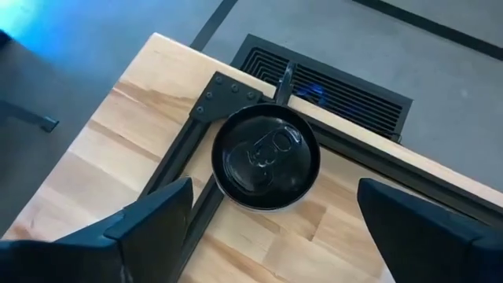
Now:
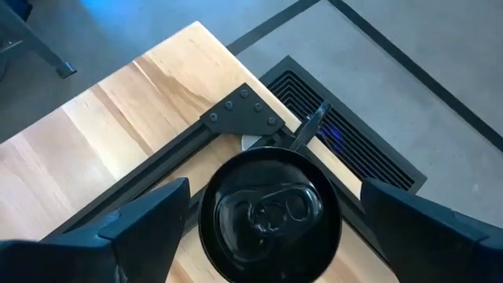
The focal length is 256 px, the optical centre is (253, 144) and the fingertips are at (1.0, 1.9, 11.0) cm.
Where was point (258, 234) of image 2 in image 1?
[261, 170]
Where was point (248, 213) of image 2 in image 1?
[249, 159]
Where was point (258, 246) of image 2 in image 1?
[264, 177]
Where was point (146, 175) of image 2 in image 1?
[163, 178]
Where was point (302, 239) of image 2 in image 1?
[293, 162]
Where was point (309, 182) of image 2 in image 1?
[286, 122]
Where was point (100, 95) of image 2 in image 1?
[97, 127]
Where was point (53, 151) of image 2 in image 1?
[77, 188]
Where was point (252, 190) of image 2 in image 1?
[245, 142]
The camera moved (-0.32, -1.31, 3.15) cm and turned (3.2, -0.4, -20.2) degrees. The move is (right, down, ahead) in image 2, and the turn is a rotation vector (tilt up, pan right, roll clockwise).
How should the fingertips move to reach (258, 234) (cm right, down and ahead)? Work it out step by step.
In image 1: (261, 170)
Lens distortion: small
With the camera's turn undone = (261, 170) rotated by (-3.2, 0.4, 20.2) degrees = (251, 186)
Disparity in y = 186 - 234 = -48 px
Pixels from centre = 186 - 144 = 42 px
Depth = (focal length * move down - pixels from centre * move ahead) / disparity = (256 * (-1.31) - 42 * 3.15) / (-48) = (-335.36 - 132.3) / (-48) = -467.66 / (-48) = 9.7 cm
Right of the camera = (x - centre x) * depth / focal length = (258 - 253) * 9.7 / 256 = 0.2 cm
Down from the camera = (y - centre y) * depth / focal length = (234 - 144) * 9.7 / 256 = 3.4 cm
Offset = (right, down, depth) - fingertips = (0.2, 3.4, 9.7) - (1.0, 1.9, 11.0) = (-0.8, 1.5, -1.3) cm
Between the fingers? maybe
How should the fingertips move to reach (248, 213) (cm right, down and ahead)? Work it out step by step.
In image 1: (249, 159)
Lens distortion: small
With the camera's turn undone = (249, 159) rotated by (-3.2, 0.4, 20.2) degrees = (243, 171)
Disparity in y = 171 - 213 = -42 px
Pixels from centre = 171 - 144 = 27 px
Depth = (focal length * move down - pixels from centre * move ahead) / disparity = (256 * (-1.31) - 27 * 3.15) / (-42) = (-335.36 - 85.05) / (-42) = -420.41 / (-42) = 10.0 cm
Right of the camera = (x - centre x) * depth / focal length = (248 - 253) * 10.0 / 256 = -0.2 cm
Down from the camera = (y - centre y) * depth / focal length = (213 - 144) * 10.0 / 256 = 2.7 cm
Offset = (right, down, depth) - fingertips = (-0.2, 2.7, 10.0) - (1.0, 1.9, 11.0) = (-1.2, 0.8, -1.0) cm
Between the fingers? yes
